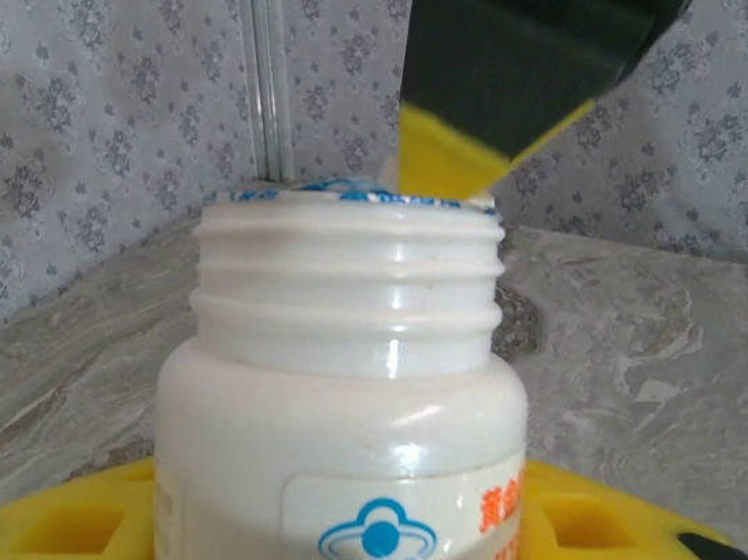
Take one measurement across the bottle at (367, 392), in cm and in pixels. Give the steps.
Actual size ~ 4.3 cm
Edges: (156, 392), (525, 392)
Apparent size = 525 - 156 = 369 px
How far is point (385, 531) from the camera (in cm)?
5.1
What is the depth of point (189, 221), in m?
0.653
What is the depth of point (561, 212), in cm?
64.5
